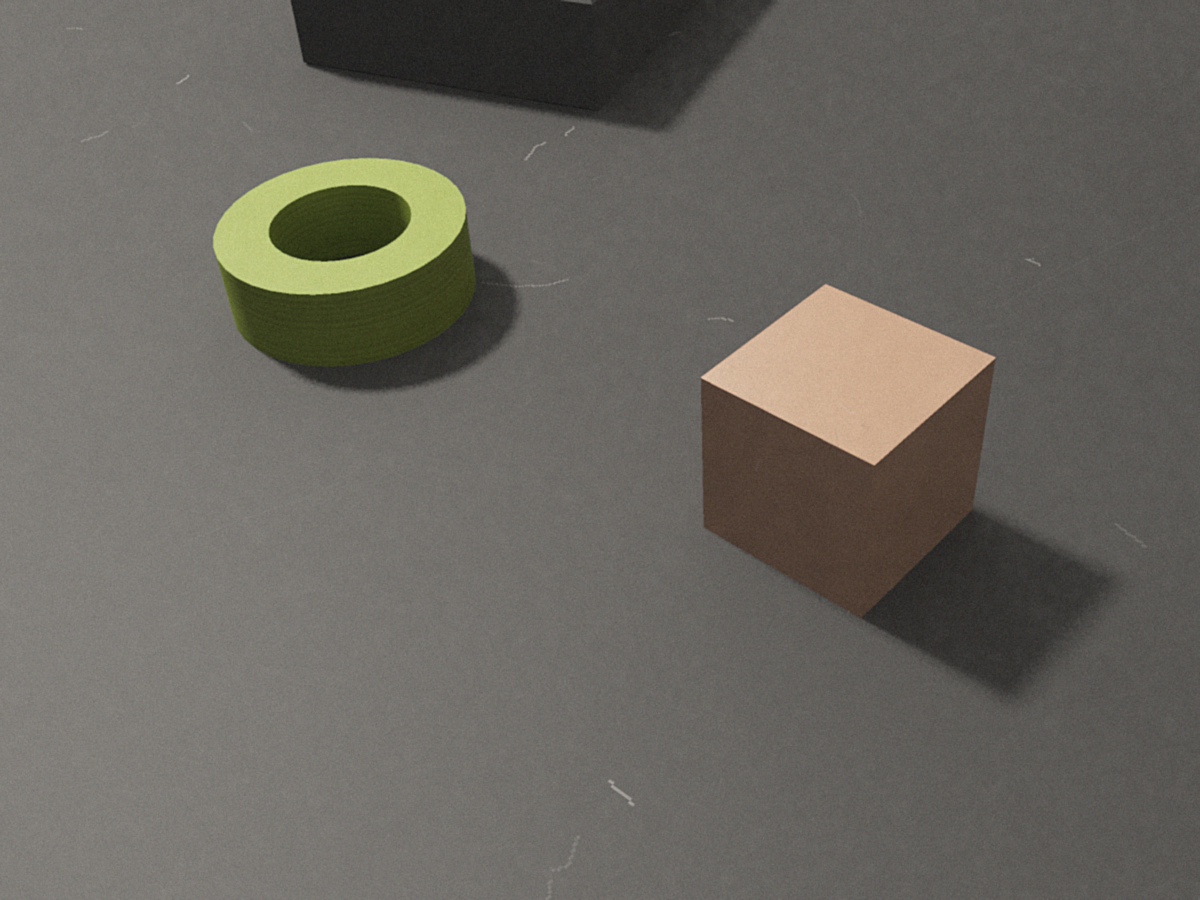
What's the depth to the block located at (843, 445)?
[A] 23 cm
[B] 13 cm
A
From this vantage point, how far off is the roll of tape?
[A] 30 cm
[B] 6 cm
[C] 14 cm
[D] 3 cm
A
Straight-line distance, the block located at (843, 445) to the roll of tape located at (354, 292)?
[A] 12 cm
[B] 26 cm
A
Grasp planning: width of the roll of tape?
[A] 2 cm
[B] 5 cm
[C] 1 cm
B
